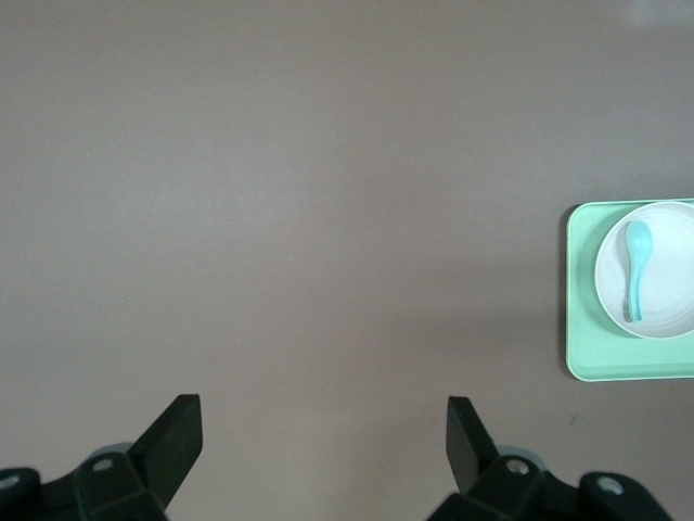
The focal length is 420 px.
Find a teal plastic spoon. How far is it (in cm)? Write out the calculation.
Position in the image: (640, 238)
Opposite edges: (639, 220), (639, 320)
Size in the image = 320 - 220 = 100 px
Actual size ≈ 14.3 cm
Depth = focal length × actual size / size in the image = 420 × 14.3 / 100 = 60.1 cm
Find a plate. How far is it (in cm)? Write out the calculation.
Position in the image: (668, 271)
Opposite edges: (644, 205), (644, 338)
Size in the image = 338 - 205 = 133 px
Actual size ≈ 18.9 cm
Depth = focal length × actual size / size in the image = 420 × 18.9 / 133 = 59.7 cm
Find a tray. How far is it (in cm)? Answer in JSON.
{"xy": [603, 353], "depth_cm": 61.6}
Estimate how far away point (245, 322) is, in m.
0.62
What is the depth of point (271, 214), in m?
0.60
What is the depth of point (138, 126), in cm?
59.5
